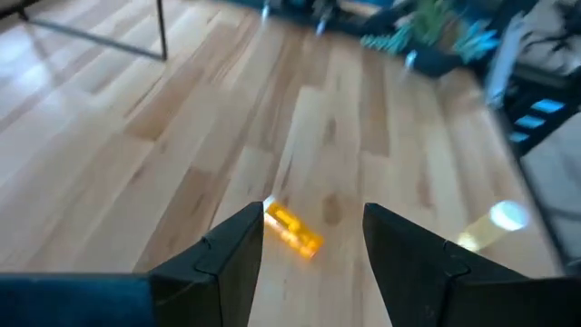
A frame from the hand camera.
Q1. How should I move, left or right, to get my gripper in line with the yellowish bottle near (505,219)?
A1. Going by the photo, right.

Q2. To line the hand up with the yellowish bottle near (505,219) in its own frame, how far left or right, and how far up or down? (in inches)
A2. Move the gripper 7.1 inches to the right and 3.1 inches down.

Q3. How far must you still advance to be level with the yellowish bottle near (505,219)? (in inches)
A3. Approximately 5.2 inches.

